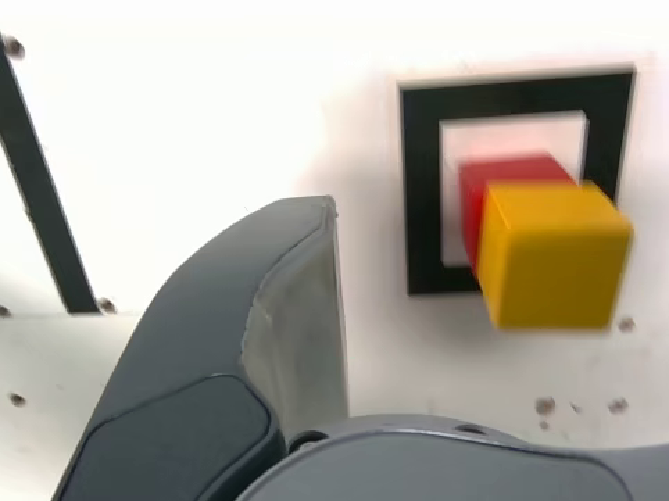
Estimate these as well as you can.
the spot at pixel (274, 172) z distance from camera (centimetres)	25.5
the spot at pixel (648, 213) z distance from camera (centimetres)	25.0
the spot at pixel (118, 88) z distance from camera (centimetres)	24.2
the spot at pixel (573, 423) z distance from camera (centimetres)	31.1
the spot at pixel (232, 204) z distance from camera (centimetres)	26.4
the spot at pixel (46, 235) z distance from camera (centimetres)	27.9
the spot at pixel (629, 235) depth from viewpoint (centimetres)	17.4
